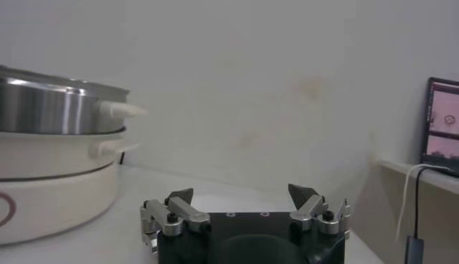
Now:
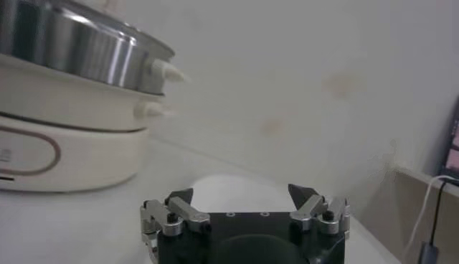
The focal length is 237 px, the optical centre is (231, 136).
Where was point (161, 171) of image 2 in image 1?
[139, 200]
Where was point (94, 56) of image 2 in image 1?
[44, 112]
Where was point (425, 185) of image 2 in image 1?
[404, 176]
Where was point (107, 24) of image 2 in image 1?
[52, 83]
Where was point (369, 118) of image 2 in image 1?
[344, 117]
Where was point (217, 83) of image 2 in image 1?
[191, 106]
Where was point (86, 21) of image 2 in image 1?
[30, 83]
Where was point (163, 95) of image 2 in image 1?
[123, 129]
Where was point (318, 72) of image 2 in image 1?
[285, 81]
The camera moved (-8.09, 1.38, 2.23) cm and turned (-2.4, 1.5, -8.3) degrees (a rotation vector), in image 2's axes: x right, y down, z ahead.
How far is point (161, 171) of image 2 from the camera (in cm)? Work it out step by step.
Same point in image 1: (139, 200)
Lens distortion: small
With the camera's turn undone = (139, 200) rotated by (2.4, -1.5, 8.3) degrees = (125, 176)
Shift in x = 125 - 161 = -36 px
Pixels from centre = 125 - 231 = -106 px
Depth = (focal length * move right - pixels from centre * move ahead) / shift = (237 * (-8.09) - (-106) * 2.23) / (-36) = (-1917.33 - (-236.38)) / (-36) = -1680.95 / (-36) = 46.7 cm
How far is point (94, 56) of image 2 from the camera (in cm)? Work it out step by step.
Same point in image 1: (44, 112)
Lens distortion: small
With the camera's turn undone = (44, 112) rotated by (2.4, -1.5, 8.3) degrees = (39, 73)
Shift in x = 39 - 94 = -55 px
Pixels from centre = 39 - 231 = -192 px
Depth = (focal length * move right - pixels from centre * move ahead) / shift = (237 * (-8.09) - (-192) * 2.23) / (-55) = (-1917.33 - (-428.16)) / (-55) = -1489.17 / (-55) = 27.1 cm
